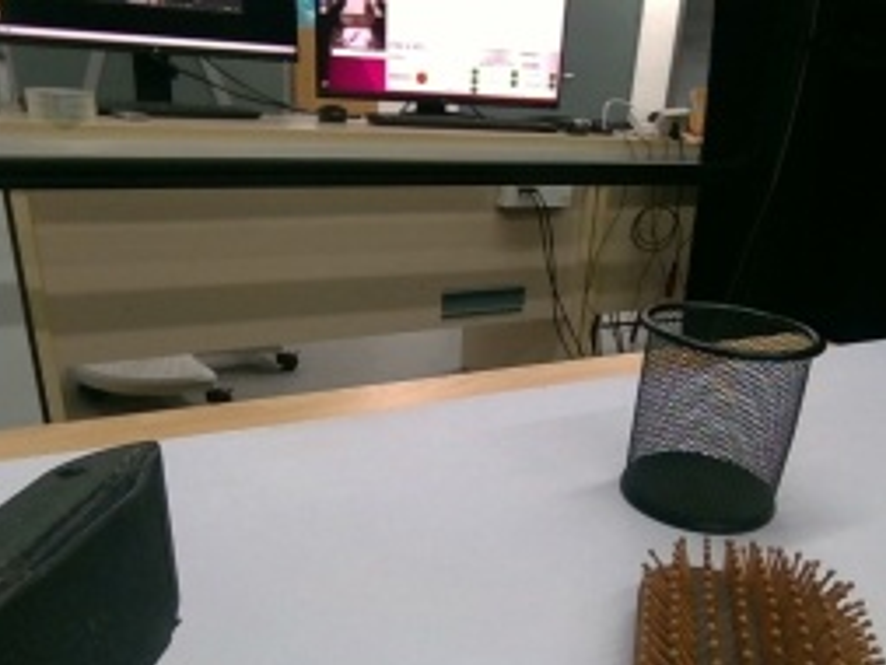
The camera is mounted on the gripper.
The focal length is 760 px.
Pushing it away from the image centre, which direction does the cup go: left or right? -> right
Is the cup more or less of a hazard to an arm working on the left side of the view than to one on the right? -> less
